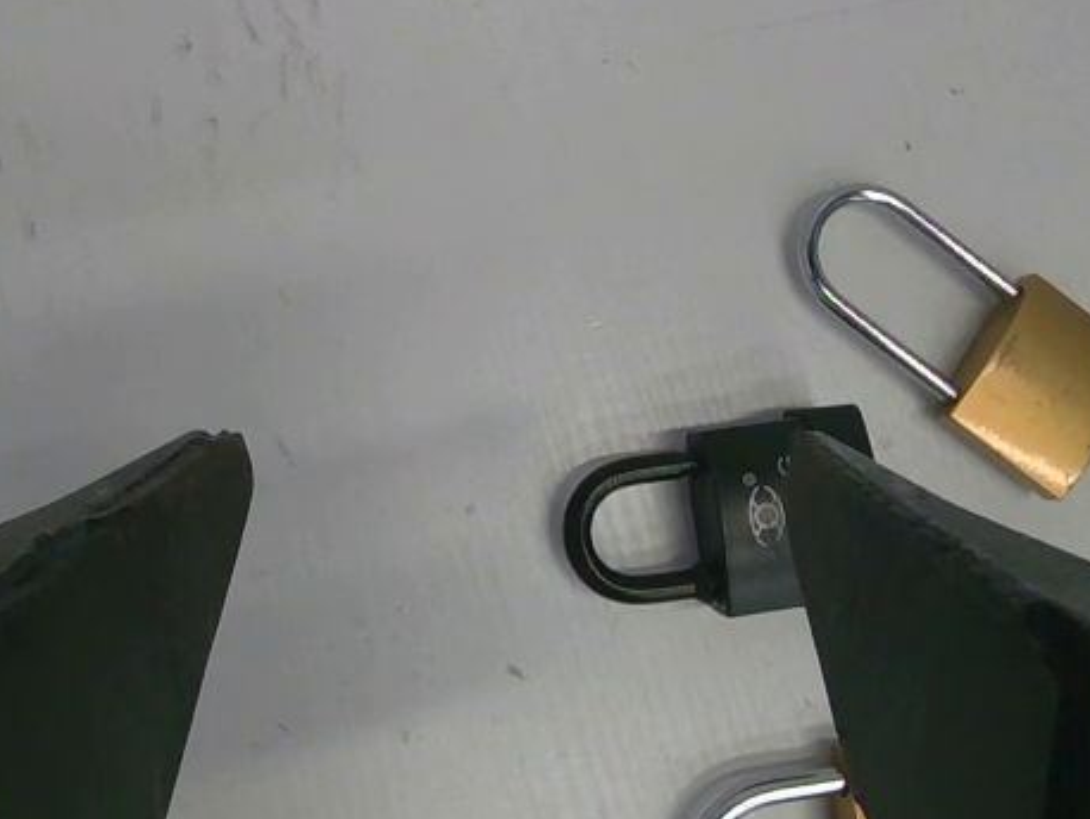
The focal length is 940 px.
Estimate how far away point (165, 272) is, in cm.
26.5
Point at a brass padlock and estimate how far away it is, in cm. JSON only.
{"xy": [1043, 379], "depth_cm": 28.6}
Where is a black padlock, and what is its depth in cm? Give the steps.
Position in the image: (741, 574)
Endpoints: (703, 432), (744, 613)
Span in the image = sqrt((744 - 703)^2 + (613 - 432)^2) = 186 px
True span ≈ 5.1 cm
Depth = focal length * true span / span in the image = 940 * 5.1 / 186 = 25.8 cm
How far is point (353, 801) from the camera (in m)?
0.26
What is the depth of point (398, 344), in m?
0.27
